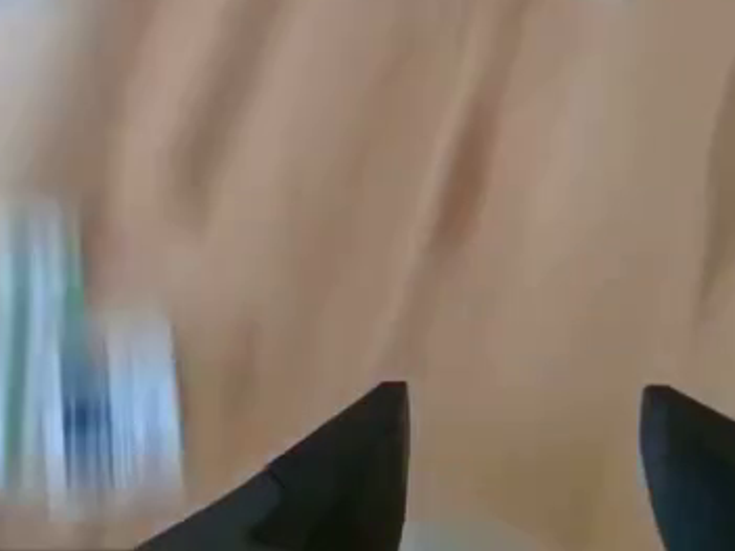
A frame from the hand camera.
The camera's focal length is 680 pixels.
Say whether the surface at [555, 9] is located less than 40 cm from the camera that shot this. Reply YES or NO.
YES.
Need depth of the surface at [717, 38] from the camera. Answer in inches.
It's about 10.0 in away.
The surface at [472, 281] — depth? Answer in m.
The surface at [472, 281] sits about 0.254 m away.
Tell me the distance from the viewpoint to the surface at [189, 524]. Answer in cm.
It's about 6.4 cm away.
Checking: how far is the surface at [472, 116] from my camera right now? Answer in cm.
It's about 26.9 cm away.
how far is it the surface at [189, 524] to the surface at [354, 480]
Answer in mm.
Roughly 17 mm in a straight line.
